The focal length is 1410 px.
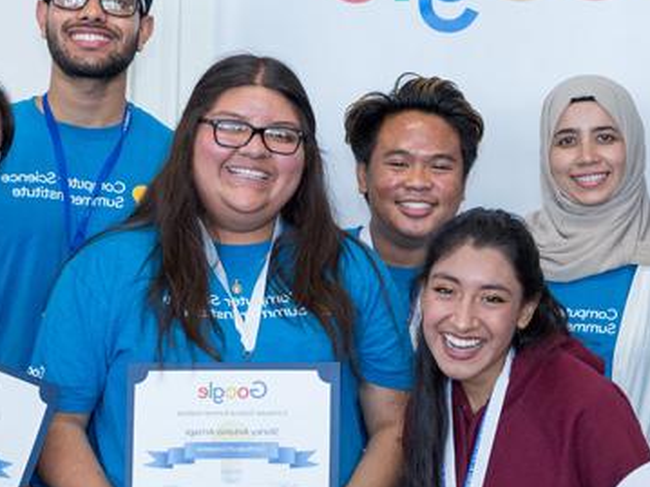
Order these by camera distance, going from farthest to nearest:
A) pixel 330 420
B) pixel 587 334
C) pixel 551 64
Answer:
pixel 551 64, pixel 587 334, pixel 330 420

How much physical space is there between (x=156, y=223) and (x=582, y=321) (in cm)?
109

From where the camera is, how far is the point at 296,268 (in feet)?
8.79

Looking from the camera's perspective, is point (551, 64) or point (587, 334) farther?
point (551, 64)

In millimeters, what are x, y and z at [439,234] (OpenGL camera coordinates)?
(219, 17, -2704)

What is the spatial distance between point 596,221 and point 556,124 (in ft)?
0.88

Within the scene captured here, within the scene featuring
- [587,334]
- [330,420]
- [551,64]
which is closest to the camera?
[330,420]

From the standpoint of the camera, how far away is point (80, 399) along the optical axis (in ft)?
8.54

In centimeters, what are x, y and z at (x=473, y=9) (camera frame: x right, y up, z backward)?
(44, 69, -419)

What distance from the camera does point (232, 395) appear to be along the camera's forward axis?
2.49 m

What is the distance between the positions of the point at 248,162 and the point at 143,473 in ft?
1.99

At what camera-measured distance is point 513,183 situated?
13.5 feet

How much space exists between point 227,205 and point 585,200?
1.04 metres

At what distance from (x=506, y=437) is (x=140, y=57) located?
218cm

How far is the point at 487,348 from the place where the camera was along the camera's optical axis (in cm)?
257

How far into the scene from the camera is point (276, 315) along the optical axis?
2.62 metres

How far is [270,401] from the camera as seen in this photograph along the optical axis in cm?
249

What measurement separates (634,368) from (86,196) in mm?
1314

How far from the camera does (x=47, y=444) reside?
2.62 metres

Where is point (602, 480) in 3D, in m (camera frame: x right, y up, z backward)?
(0.48, -0.42, -2.44)

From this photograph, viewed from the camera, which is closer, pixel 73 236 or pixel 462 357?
pixel 462 357

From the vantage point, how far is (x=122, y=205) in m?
3.30
